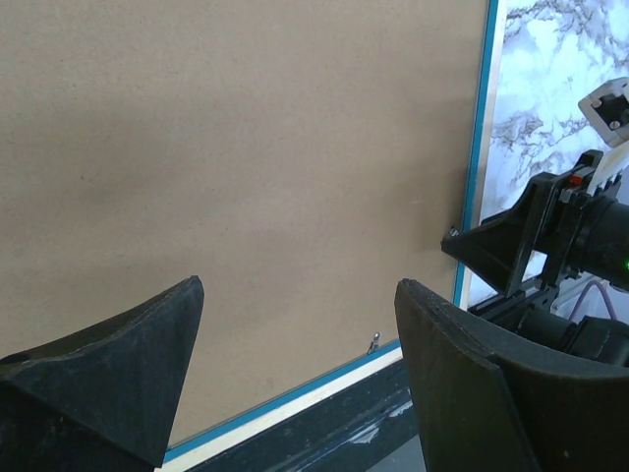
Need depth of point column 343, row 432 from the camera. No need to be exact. 379 mm
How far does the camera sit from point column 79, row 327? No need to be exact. 211 mm
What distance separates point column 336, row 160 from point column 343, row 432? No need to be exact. 266 mm
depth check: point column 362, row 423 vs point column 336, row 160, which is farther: point column 362, row 423
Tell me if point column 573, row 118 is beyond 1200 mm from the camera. no
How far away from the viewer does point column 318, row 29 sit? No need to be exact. 245 mm
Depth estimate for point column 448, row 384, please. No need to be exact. 93 mm
